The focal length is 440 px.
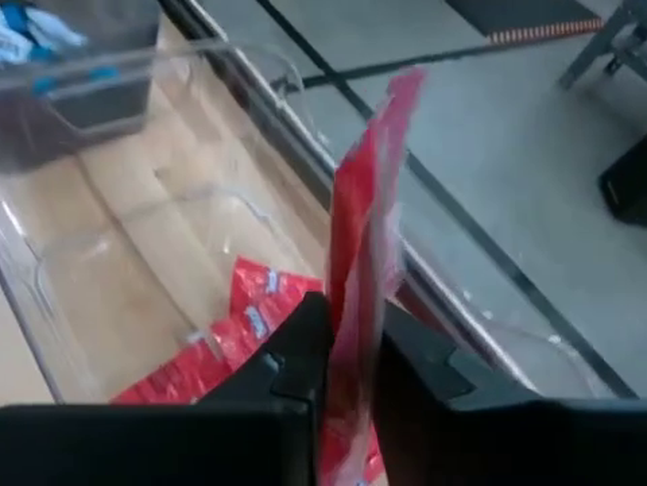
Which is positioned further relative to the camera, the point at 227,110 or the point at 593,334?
the point at 593,334

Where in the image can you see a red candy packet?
(363, 231)

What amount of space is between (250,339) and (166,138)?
178 millimetres

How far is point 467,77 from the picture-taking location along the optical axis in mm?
2241

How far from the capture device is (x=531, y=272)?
1.592 m

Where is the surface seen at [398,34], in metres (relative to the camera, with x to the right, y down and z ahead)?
(0.387, -1.084, 2.285)

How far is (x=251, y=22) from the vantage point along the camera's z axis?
200.9cm

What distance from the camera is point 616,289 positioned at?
1660mm

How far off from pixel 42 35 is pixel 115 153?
117 millimetres

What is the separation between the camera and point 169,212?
0.291m

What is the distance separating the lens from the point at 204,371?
0.224 m

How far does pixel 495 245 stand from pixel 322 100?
0.882 m

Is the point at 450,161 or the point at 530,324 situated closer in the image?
the point at 530,324

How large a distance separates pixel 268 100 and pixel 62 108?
0.154 meters

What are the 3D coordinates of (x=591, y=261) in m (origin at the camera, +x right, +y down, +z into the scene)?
(1.030, 0.070, 1.713)

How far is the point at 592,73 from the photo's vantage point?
8.651 feet

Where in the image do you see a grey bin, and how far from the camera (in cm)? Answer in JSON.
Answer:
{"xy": [42, 49], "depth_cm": 31.9}

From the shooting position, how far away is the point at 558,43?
278.4 centimetres

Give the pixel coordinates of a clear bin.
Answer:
[84,203]

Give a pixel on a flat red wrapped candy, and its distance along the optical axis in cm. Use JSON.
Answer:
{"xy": [361, 292], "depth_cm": 8.2}
